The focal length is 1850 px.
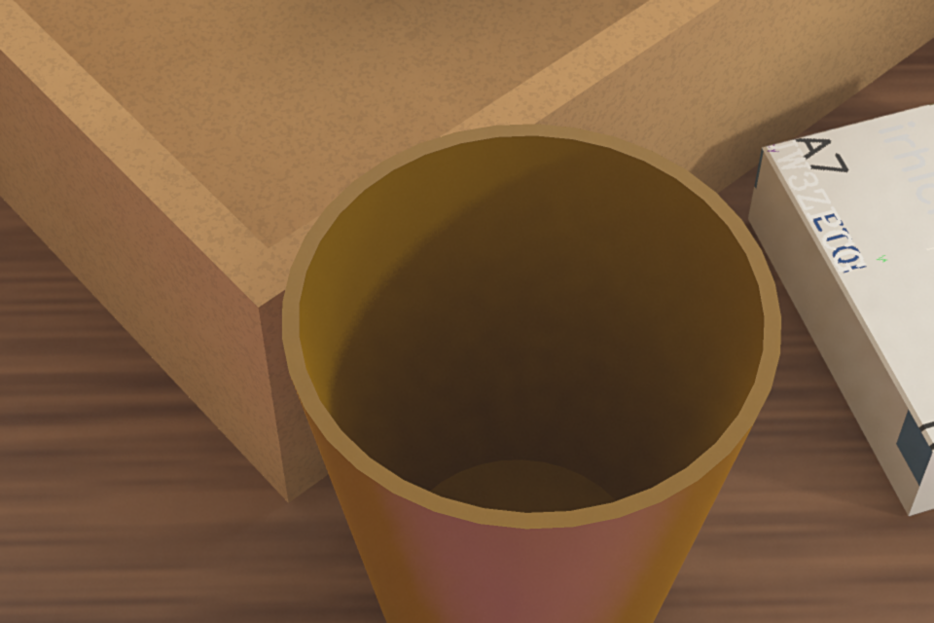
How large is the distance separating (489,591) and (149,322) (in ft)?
0.44

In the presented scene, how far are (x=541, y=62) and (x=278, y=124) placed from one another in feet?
0.24

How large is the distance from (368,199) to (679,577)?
12.0 cm

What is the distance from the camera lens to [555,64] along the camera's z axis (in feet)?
1.31

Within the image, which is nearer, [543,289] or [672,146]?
[543,289]

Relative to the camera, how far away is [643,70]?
0.41 metres

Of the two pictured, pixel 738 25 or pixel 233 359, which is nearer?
pixel 233 359

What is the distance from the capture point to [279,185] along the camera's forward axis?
18.60 inches

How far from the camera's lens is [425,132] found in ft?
1.58

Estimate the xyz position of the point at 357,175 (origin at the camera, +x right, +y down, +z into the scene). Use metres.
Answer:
(-0.028, -0.035, 0.474)

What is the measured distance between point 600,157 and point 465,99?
141 mm

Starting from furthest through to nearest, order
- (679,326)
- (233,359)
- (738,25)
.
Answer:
(738,25) → (233,359) → (679,326)

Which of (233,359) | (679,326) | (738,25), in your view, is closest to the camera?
(679,326)

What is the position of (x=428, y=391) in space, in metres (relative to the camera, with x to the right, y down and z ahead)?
(-0.008, 0.017, 0.396)

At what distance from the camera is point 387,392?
0.38 meters

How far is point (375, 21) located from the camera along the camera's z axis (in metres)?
0.51

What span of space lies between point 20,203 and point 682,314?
184mm

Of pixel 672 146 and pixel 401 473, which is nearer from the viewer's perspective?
pixel 401 473

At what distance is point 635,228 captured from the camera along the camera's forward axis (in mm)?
362

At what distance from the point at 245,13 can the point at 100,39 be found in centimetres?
4.0

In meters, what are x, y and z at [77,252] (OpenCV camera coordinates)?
(-0.094, -0.014, 0.445)

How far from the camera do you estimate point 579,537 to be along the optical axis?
308 millimetres

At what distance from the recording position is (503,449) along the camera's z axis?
0.42m
